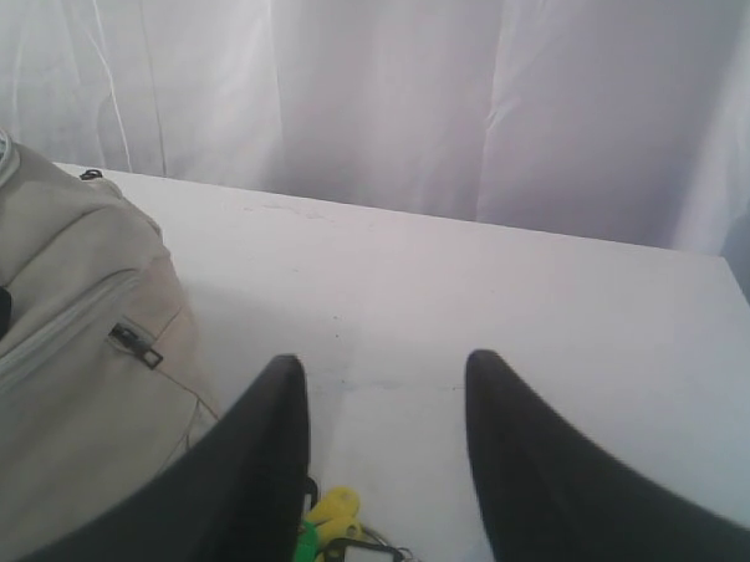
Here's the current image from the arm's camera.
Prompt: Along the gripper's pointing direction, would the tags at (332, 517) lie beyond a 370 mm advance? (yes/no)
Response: No

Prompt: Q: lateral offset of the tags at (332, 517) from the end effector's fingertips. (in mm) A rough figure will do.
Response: 25 left

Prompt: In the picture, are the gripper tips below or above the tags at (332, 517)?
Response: Above

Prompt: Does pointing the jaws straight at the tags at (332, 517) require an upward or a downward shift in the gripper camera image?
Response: down

